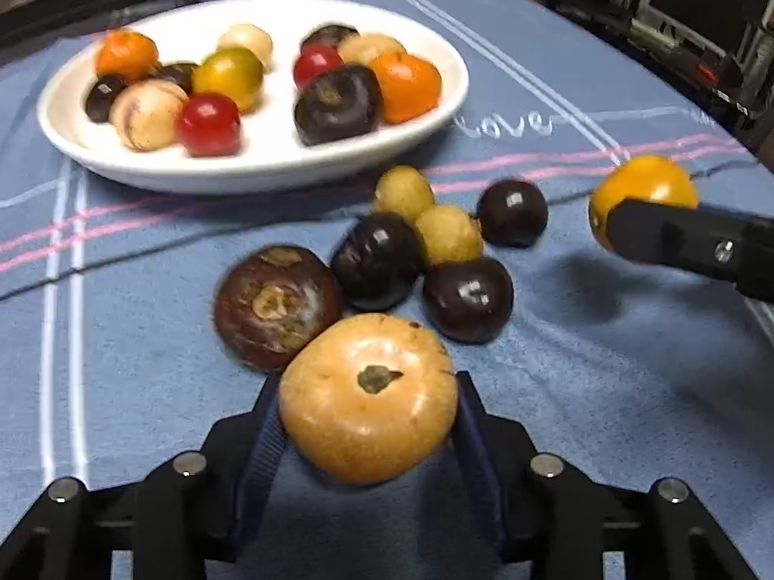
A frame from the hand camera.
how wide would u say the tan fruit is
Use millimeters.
45 mm

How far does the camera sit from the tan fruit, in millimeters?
99 mm

